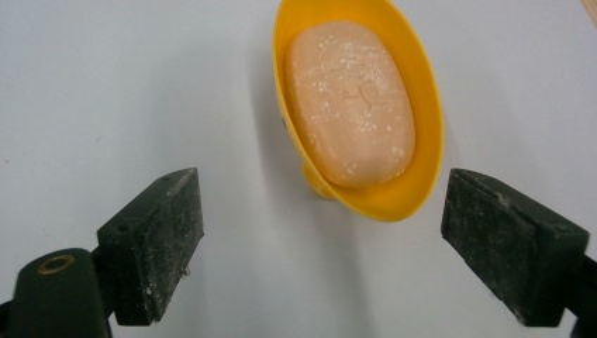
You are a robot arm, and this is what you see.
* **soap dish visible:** yes
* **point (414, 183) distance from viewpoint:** 136 millimetres
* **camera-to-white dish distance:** not in this picture
